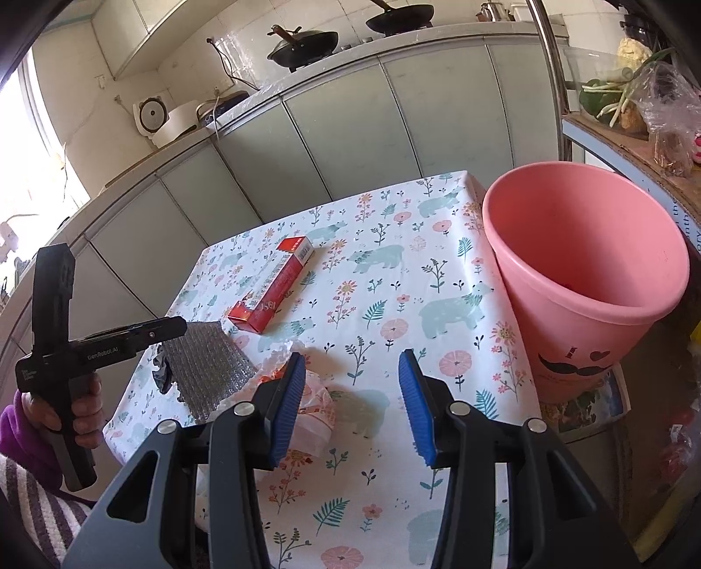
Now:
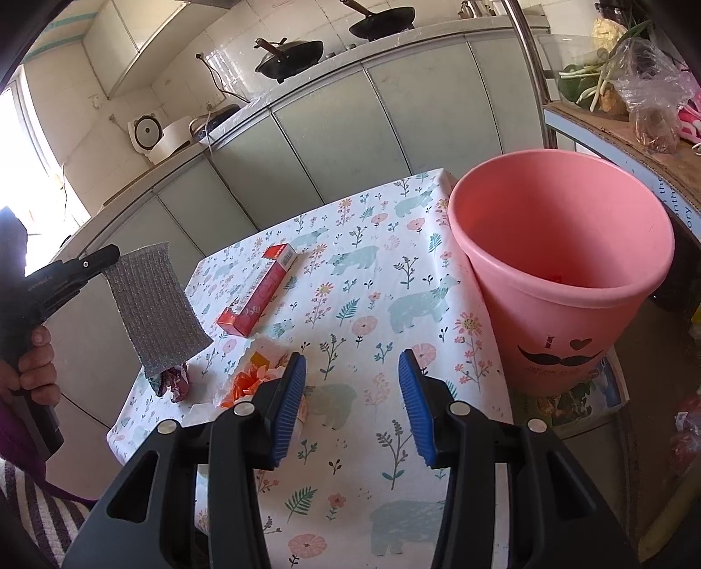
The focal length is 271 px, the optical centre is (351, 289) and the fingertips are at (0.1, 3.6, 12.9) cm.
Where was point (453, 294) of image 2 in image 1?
[487, 302]
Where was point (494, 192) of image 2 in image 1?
[521, 200]
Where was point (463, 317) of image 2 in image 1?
[499, 326]
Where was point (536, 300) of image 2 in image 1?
[568, 312]
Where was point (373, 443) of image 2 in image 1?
[409, 452]
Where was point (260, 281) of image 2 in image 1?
[276, 275]
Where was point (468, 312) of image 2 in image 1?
[503, 321]
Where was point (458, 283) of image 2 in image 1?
[492, 291]
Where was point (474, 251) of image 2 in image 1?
[511, 258]
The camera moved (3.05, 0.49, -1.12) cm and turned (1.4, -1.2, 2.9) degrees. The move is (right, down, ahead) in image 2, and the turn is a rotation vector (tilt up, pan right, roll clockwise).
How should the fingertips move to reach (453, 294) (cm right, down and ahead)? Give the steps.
Same point in image 1: (487, 302)
Lens distortion: too large to triangulate
Depth by eye ≈ 19.4 cm
Right of the camera ≈ 7.7 cm
Down from the camera ≈ 0.4 cm
From the fingertips = (right, down, depth) − fingertips = (7.7, 0.4, 19.4) − (0.1, 3.6, 12.9) = (7.6, -3.2, 6.5) cm
Between the fingers? no
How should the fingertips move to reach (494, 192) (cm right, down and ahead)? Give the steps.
Same point in image 1: (521, 200)
Lens distortion: too large to triangulate
Depth by eye ≈ 26.0 cm
Right of the camera ≈ 16.2 cm
Down from the camera ≈ -10.9 cm
From the fingertips = (right, down, depth) − fingertips = (16.2, -10.9, 26.0) − (0.1, 3.6, 12.9) = (16.1, -14.5, 13.1) cm
Between the fingers? no
